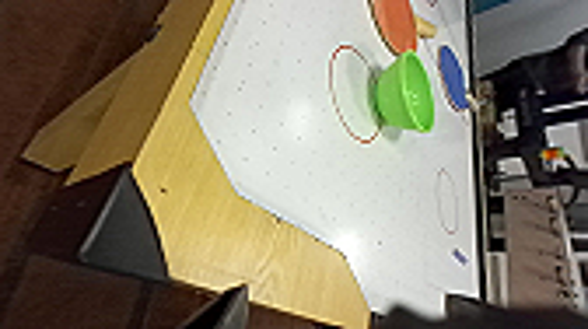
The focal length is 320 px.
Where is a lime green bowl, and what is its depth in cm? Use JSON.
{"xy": [404, 103], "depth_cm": 38.3}
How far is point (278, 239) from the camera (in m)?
0.236
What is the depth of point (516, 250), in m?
1.864
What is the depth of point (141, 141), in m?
0.178
